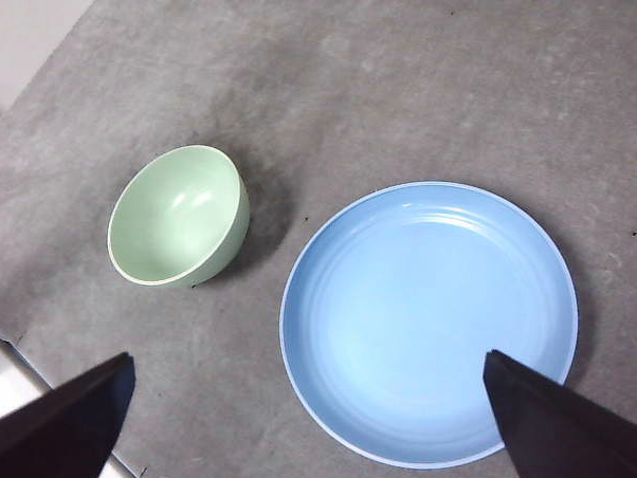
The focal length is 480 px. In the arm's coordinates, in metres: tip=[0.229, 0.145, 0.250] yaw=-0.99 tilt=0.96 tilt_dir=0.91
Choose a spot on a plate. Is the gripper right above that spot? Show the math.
Plate: at (428, 323)
Where the gripper would land: (451, 457)
Offset right in the picture: about -0.006 m
Offset up in the picture: about 0.090 m
Picture right, in the arm's axes = (cos(yaw), sin(yaw)) = (cos(-0.99), sin(-0.99)) = (0.549, -0.836)
Picture up, in the arm's axes = (-sin(yaw), cos(yaw)) = (0.836, 0.549)
Move = offset right * picture right + offset up * picture up = -0.006 * (0.549, -0.836) + 0.090 * (0.836, 0.549) = (0.072, 0.054) m
New position = tip + move = (0.229, 0.145) + (0.072, 0.054) = (0.301, 0.199) m
Distance to move = sqrt(0.072^2 + 0.054^2) = 0.090 m
Lined up (within 0.02 m)? 0.090 >= 0.02, so no
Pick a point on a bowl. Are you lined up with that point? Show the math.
Bowl: at (179, 215)
Where the gripper would land: (451, 457)
Offset right in the picture: about -0.228 m
Offset up in the picture: about 0.227 m
Picture right, in the arm's axes = (cos(yaw), sin(yaw)) = (cos(-0.99), sin(-0.99)) = (0.549, -0.836)
Picture up, in the arm's axes = (-sin(yaw), cos(yaw)) = (0.836, 0.549)
Move = offset right * picture right + offset up * picture up = -0.228 * (0.549, -0.836) + 0.227 * (0.836, 0.549) = (0.065, 0.315) m
New position = tip + move = (0.229, 0.145) + (0.065, 0.315) = (0.294, 0.460) m
Distance to move = sqrt(0.065^2 + 0.315^2) = 0.322 m
Lined up (within 0.02 m)? 0.322 >= 0.02, so no
